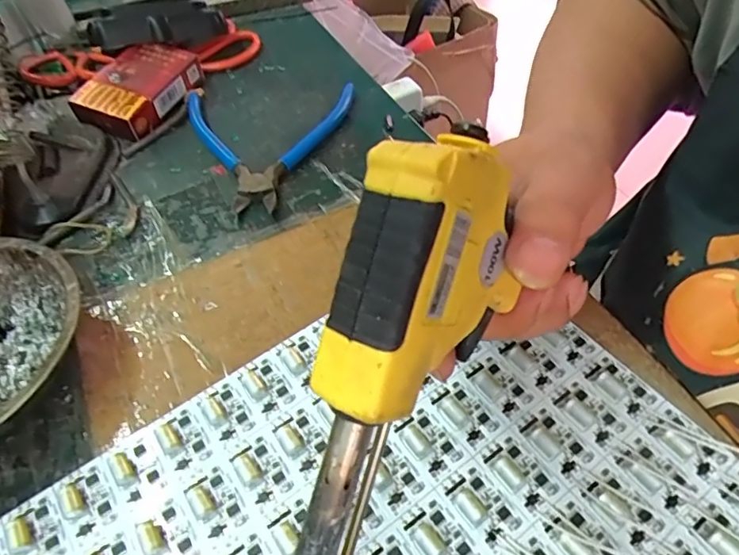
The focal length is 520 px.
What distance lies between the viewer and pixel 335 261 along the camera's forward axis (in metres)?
0.311

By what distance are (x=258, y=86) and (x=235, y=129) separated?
0.056m

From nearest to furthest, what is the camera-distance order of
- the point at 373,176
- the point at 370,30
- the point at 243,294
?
the point at 373,176, the point at 243,294, the point at 370,30

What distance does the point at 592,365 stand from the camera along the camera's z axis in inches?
10.23

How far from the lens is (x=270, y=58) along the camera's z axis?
1.501 ft

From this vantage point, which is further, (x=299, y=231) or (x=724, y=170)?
(x=299, y=231)

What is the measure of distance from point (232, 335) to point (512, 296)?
0.153 meters

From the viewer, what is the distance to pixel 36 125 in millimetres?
402

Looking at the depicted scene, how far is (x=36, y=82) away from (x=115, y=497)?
0.355 meters

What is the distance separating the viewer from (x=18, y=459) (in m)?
0.250

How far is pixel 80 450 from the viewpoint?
0.825 feet

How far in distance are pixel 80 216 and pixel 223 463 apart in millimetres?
205

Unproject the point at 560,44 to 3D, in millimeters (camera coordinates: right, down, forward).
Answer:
(122, -149, 334)

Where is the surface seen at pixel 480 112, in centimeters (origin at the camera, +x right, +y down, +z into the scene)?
(22.9, -34.0, 107.2)

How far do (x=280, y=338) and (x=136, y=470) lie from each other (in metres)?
0.092

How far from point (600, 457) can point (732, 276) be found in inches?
4.10

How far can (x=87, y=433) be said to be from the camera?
254 mm

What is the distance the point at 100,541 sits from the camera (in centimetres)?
22.1

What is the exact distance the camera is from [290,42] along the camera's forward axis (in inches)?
18.70

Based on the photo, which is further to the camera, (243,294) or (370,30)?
(370,30)

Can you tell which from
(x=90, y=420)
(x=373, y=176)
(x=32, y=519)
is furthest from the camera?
(x=90, y=420)

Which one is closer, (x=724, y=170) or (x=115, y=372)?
(x=724, y=170)

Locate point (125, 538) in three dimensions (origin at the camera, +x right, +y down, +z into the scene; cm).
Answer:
(-10.3, 11.0, 22.0)
